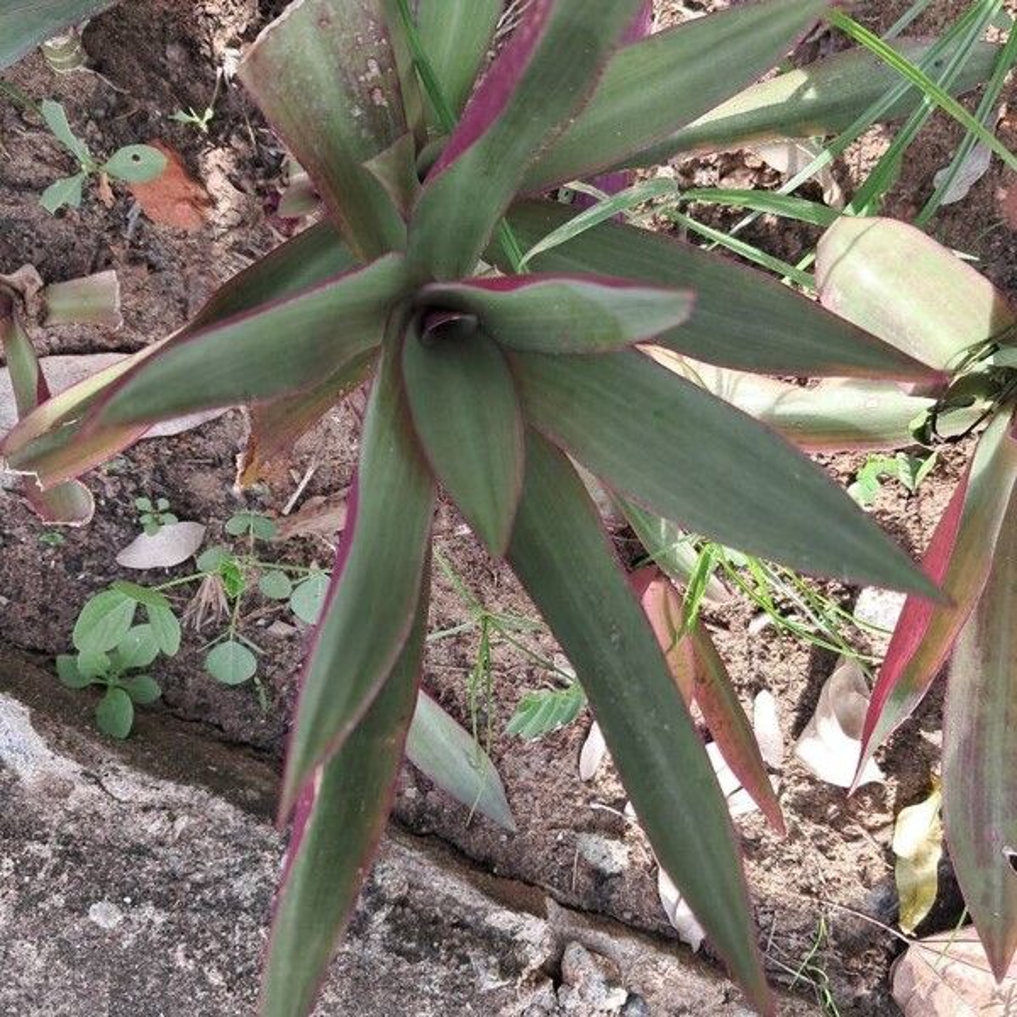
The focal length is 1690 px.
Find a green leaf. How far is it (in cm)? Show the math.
Position in the image: (633, 702)
Edges: (531, 438), (765, 1007)
Span in pixels = √((765 − 531)² + (1007 − 438)²) = 615 px
True span ≈ 21.1 cm
Depth = focal length × true span ÷ span in pixels = 1690 × 21.1 ÷ 615 = 58.0 cm
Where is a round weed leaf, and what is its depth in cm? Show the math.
Position in the image: (104, 621)
Edges: (78, 648), (126, 595)
Span in pixels = √((126 − 78)² + (648 − 595)²) = 72 px
True span ≈ 3.2 cm
Depth = focal length × true span ÷ span in pixels = 1690 × 3.2 ÷ 72 = 75.1 cm
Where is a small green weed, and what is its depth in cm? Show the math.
Position in the image: (163, 617)
Edges: (65, 682), (319, 570)
Span in pixels = √((319 − 65)² + (682 − 570)²) = 278 px
True span ≈ 12.7 cm
Depth = focal length × true span ÷ span in pixels = 1690 × 12.7 ÷ 278 = 77.2 cm
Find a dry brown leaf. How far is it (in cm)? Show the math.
Position in the image: (917, 858)
Edges: (909, 933), (934, 787)
Span in pixels = √((934 − 909)² + (933 − 787)²) = 148 px
True span ≈ 7.0 cm
Depth = focal length × true span ÷ span in pixels = 1690 × 7.0 ÷ 148 = 79.9 cm
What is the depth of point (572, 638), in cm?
58.0
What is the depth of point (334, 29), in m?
0.56
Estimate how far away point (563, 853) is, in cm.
80.9
